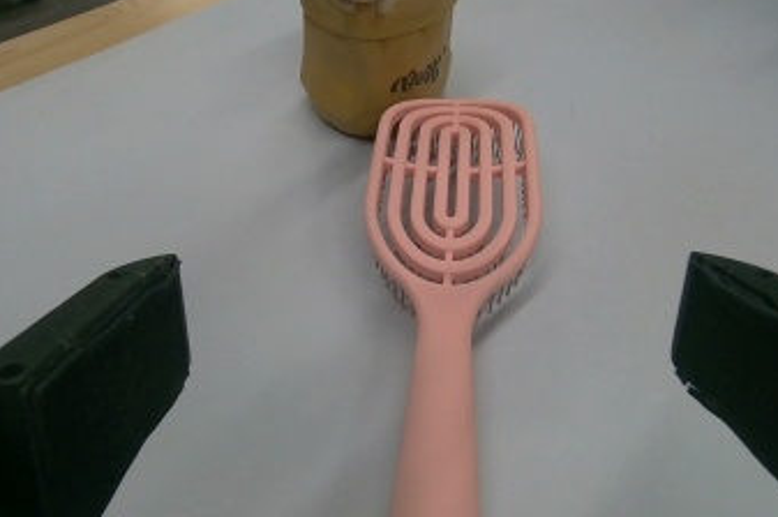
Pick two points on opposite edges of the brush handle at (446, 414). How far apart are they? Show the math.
Actual span ≈ 2.2 cm
Edges: (407, 414), (474, 414)
Span in the image = 474 - 407 = 67 px
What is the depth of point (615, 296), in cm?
22.1
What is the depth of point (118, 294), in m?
0.073
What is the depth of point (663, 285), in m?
0.225
